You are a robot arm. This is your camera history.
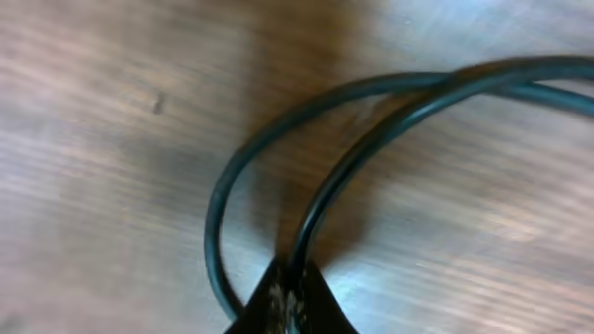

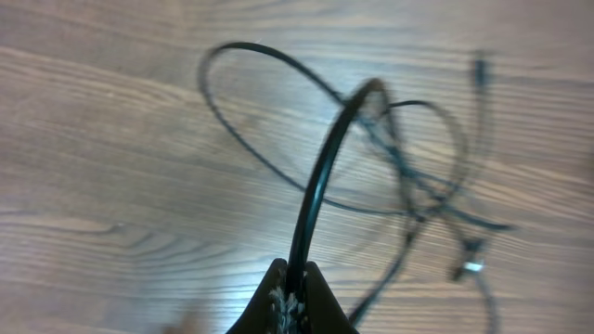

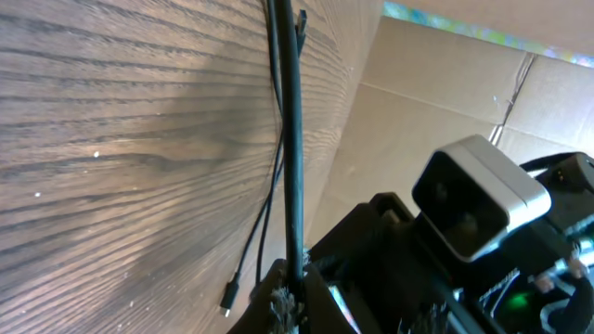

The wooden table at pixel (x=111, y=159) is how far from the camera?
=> roughly 10.3 cm
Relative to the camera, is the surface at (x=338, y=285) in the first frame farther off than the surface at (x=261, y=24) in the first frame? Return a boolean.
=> true
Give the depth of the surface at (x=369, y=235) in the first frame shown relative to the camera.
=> roughly 8.8 cm
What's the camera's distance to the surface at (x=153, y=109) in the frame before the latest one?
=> roughly 31.5 cm
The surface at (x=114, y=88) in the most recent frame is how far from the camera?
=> roughly 9.4 cm
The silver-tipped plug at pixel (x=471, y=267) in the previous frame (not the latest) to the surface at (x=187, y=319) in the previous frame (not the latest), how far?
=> roughly 35.3 cm
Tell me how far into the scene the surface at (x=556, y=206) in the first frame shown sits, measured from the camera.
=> roughly 7.9 cm
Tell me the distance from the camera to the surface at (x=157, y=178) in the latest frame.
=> roughly 13.2 cm
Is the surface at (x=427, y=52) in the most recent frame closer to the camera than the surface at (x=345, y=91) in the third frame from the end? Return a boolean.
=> false
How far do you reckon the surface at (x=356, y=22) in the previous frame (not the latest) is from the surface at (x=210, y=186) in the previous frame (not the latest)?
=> roughly 24.0 cm
